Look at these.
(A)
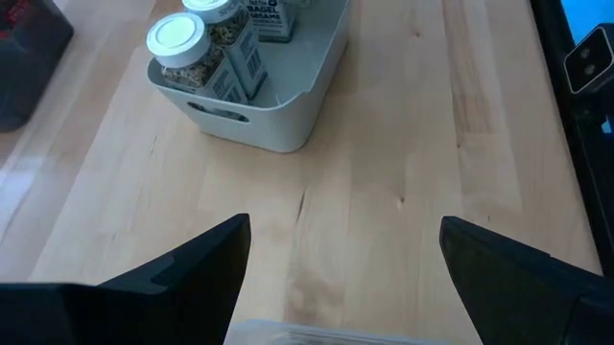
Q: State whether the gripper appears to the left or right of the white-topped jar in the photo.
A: Right.
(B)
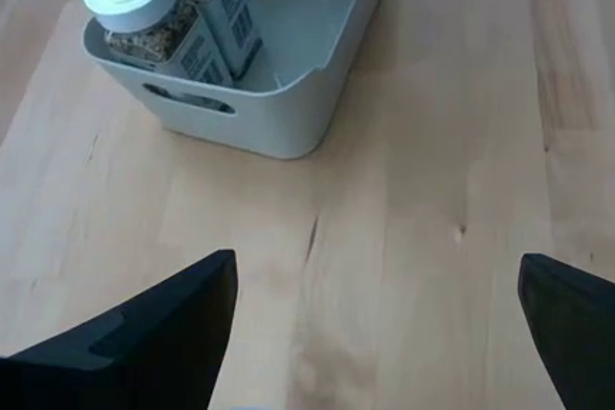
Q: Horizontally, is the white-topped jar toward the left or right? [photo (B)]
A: Left.
